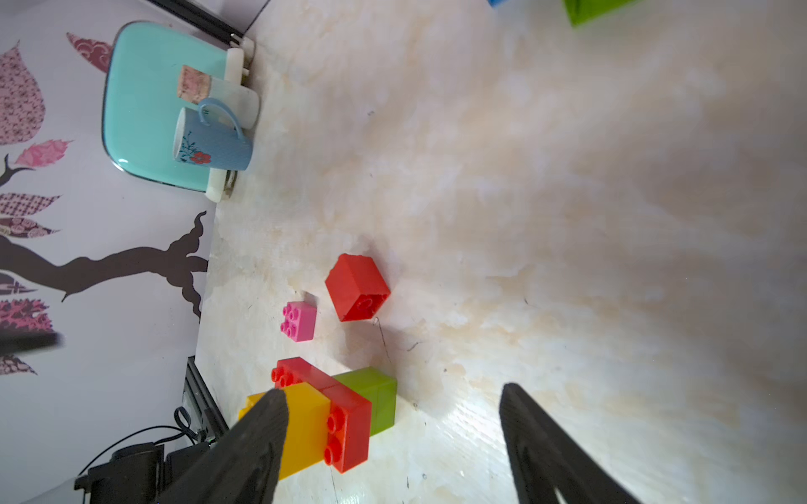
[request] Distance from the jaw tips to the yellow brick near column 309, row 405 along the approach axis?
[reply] 46 mm.
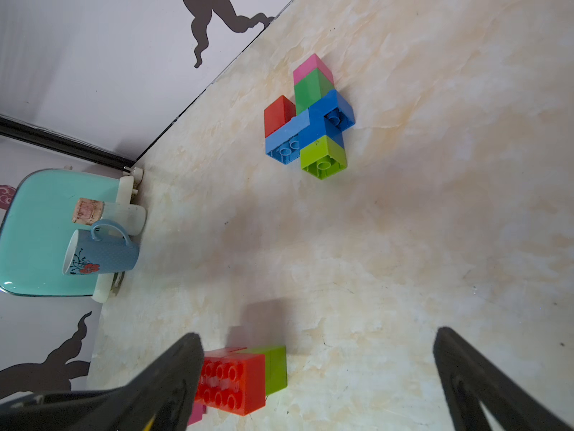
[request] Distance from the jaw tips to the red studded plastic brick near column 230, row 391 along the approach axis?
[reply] 40 mm.
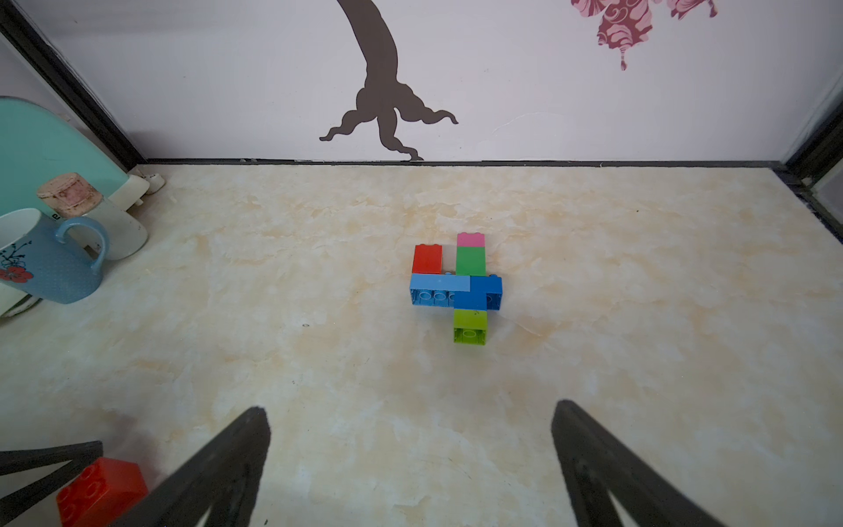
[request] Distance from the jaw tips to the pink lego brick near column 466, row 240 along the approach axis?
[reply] 255 mm.
